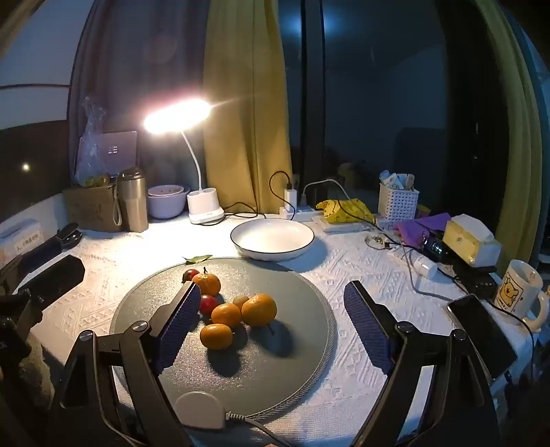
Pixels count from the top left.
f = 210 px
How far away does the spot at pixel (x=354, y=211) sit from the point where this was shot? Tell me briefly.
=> 51.5cm or so.
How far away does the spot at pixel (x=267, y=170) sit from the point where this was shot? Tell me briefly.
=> 60.6cm or so.
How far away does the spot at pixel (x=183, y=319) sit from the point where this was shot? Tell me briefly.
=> 8.4cm or so.
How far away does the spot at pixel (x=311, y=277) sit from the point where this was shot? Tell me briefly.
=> 35.5cm or so.
